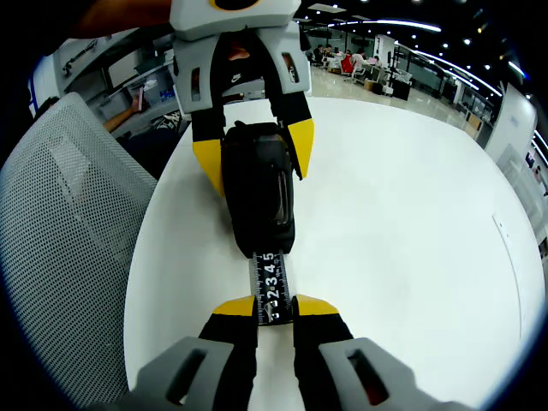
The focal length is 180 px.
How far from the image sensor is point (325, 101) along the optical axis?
388 mm

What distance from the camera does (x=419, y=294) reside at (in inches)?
4.40

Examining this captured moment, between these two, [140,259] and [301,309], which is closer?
[301,309]

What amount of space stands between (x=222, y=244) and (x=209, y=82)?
132 millimetres

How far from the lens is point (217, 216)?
17.5 centimetres

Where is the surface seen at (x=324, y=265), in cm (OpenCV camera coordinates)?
(3.9, 4.3, 14.0)

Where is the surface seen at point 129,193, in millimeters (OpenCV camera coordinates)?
(-197, -24, 185)

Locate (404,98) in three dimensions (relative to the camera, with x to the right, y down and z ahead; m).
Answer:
(3.097, -2.748, 2.867)

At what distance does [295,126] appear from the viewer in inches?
4.70

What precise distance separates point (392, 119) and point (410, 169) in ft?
0.750

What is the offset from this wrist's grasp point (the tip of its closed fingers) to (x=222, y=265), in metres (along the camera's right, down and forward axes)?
(-0.049, -0.017, 0.017)

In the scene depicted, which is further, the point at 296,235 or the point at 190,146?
the point at 190,146

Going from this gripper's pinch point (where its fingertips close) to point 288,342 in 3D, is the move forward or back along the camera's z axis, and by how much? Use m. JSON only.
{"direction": "back", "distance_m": 0.021}

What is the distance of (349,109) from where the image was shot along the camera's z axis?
35.9 cm

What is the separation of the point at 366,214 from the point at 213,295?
0.162m

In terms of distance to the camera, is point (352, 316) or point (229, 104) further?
point (229, 104)

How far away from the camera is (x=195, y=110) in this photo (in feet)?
0.331

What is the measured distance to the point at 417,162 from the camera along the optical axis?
230mm

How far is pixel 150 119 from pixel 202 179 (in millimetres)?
940

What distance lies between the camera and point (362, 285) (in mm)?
126

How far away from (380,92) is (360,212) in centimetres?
446.4

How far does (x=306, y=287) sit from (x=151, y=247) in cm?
15.7

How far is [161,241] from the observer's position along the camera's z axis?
15.8 cm

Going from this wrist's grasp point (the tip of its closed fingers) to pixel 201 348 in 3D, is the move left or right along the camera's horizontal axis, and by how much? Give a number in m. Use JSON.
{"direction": "left", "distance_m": 0.033}

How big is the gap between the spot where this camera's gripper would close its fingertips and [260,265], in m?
0.027

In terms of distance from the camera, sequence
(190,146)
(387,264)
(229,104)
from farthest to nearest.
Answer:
(229,104), (190,146), (387,264)

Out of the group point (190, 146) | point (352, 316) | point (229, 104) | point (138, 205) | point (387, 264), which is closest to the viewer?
point (352, 316)
